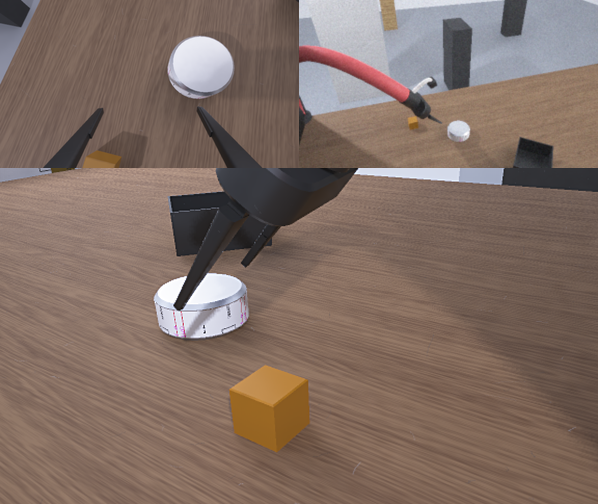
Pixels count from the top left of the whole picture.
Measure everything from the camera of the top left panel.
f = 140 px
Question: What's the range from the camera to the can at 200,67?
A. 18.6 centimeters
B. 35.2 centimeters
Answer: A

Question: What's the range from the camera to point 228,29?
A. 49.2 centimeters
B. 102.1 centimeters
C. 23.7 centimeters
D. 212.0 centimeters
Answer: C

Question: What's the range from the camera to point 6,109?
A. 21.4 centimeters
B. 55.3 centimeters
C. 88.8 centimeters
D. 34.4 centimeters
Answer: A

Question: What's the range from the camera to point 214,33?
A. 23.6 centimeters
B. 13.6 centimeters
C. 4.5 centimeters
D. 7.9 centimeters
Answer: A

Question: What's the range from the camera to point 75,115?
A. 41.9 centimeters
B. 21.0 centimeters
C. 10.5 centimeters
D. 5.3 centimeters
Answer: B

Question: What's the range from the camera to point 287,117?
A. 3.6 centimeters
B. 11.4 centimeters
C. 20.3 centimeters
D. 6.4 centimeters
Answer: C

